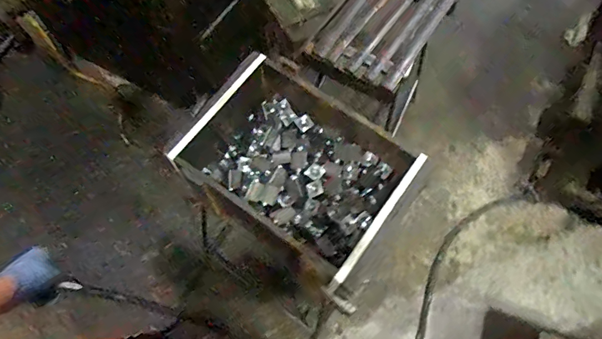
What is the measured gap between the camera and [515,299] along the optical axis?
137.9cm

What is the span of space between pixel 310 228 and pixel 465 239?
1031 mm

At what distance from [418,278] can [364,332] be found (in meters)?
0.27

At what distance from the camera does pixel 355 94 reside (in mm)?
1022

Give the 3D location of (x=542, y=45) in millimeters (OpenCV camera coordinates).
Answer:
(1117, -572, 1918)

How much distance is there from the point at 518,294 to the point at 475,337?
21.9 cm

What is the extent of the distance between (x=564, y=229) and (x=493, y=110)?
21.43 inches

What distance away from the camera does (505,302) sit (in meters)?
1.39

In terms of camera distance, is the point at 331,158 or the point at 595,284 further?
the point at 595,284

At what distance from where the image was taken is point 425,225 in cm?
150.4

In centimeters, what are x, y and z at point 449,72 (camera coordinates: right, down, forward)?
(58.2, -38.1, 162.9)

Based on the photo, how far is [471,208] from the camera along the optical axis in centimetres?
154.5

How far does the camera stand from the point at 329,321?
136.2cm

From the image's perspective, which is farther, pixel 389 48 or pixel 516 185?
pixel 516 185

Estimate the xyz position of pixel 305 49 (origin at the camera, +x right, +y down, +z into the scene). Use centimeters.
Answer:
(1.1, -30.4, 105.2)

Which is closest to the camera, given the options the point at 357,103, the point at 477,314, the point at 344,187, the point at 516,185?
the point at 344,187

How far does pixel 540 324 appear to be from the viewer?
4.351 feet

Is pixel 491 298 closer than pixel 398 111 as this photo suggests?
Yes

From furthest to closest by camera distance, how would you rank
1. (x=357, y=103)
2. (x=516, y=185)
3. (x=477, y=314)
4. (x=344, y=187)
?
(x=516, y=185) → (x=477, y=314) → (x=357, y=103) → (x=344, y=187)

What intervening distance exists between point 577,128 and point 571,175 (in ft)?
0.58

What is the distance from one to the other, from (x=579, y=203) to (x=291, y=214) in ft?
4.17

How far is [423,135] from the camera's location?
1719mm

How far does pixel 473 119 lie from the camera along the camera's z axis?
1729mm
